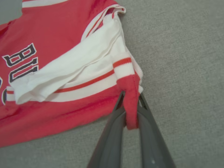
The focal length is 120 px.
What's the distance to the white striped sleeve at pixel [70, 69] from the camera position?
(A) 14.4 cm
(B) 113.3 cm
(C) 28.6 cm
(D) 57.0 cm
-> A
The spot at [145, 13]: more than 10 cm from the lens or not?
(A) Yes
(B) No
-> A
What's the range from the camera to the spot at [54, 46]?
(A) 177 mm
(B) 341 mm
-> A
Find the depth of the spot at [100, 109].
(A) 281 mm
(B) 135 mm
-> B
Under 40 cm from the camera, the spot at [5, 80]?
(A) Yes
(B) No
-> A
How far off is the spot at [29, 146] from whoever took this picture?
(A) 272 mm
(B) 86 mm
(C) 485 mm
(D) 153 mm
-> D
